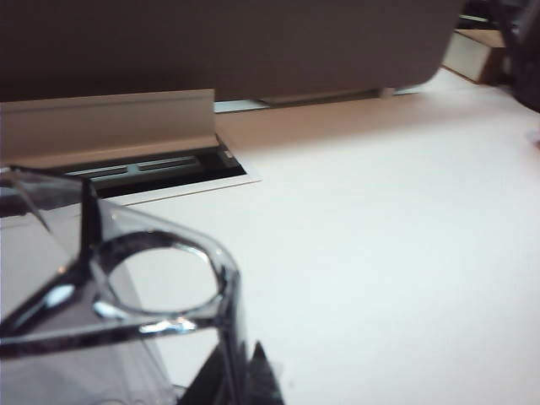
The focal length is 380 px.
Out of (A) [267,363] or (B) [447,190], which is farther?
(B) [447,190]

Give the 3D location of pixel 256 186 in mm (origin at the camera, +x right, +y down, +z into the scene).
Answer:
(-21, -18, 403)

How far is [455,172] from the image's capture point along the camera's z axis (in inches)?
19.13

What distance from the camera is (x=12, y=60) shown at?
1.190 feet

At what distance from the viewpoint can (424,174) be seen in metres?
0.472

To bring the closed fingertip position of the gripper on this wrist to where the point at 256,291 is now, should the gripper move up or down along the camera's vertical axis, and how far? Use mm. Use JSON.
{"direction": "down", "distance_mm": 30}

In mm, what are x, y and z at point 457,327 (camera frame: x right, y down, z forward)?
(137, 95, 293)

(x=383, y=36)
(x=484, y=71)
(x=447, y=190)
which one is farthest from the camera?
(x=484, y=71)

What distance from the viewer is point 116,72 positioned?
41.5cm

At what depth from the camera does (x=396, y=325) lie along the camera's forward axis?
28.7cm

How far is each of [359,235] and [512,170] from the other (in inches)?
11.27

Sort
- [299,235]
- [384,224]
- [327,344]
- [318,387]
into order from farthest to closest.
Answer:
[384,224]
[299,235]
[327,344]
[318,387]

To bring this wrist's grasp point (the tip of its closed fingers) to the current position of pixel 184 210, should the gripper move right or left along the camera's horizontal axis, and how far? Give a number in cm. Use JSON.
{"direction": "left", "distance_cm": 7.7}

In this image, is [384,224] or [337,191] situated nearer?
[384,224]

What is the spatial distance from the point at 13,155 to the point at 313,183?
0.303 meters

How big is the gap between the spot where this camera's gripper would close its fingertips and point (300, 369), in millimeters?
171

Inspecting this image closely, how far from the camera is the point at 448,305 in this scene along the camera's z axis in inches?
12.21

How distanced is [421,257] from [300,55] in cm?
31.3

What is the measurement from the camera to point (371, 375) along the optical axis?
0.253 meters

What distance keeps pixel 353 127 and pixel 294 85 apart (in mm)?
102

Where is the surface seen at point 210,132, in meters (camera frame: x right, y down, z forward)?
(-0.082, -0.087, 0.473)

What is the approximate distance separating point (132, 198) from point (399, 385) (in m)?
0.270

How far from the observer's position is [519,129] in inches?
24.78

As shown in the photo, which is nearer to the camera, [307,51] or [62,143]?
[62,143]

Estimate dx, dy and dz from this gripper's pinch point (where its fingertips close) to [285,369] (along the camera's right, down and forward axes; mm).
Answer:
(15, 69, 153)

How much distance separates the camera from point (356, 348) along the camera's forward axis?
0.876 ft

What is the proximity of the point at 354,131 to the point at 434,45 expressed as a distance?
23.1 centimetres
